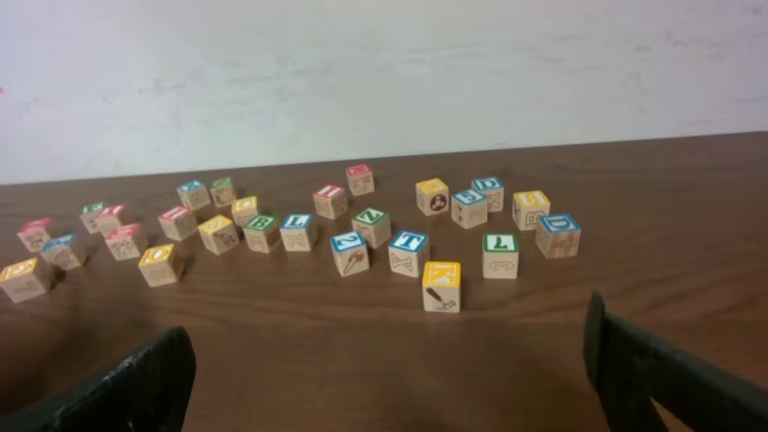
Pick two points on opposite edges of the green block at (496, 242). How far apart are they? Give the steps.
Real size ~ 2.8 cm
Endpoints: (484, 242), (516, 242)
Apparent size = 516 - 484 = 32 px
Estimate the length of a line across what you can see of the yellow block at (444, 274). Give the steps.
Real size ~ 2.9 cm
Endpoints: (424, 274), (460, 274)
Apparent size = 460 - 424 = 36 px
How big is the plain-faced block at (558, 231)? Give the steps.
Real size ~ 4.1 cm
Endpoints: (558, 214), (558, 257)
Apparent size = 257 - 214 = 43 px
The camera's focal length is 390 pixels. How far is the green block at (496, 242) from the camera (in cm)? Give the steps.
Distance from the camera = focal length * real size / apparent size = 390 * 2.8 / 32 = 34.1 cm
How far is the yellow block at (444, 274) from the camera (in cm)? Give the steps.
Distance from the camera = focal length * real size / apparent size = 390 * 2.9 / 36 = 31.4 cm
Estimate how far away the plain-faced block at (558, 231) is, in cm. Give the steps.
Distance from the camera = focal length * real size / apparent size = 390 * 4.1 / 43 = 37.2 cm
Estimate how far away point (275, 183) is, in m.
0.589
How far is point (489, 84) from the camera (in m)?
0.550
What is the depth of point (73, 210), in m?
0.591
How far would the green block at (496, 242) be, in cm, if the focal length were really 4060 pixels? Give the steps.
Distance from the camera = focal length * real size / apparent size = 4060 * 2.8 / 32 = 355.2 cm
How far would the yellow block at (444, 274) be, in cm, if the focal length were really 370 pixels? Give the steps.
Distance from the camera = focal length * real size / apparent size = 370 * 2.9 / 36 = 29.8 cm
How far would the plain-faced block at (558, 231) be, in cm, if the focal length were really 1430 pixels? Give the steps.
Distance from the camera = focal length * real size / apparent size = 1430 * 4.1 / 43 = 136.3 cm
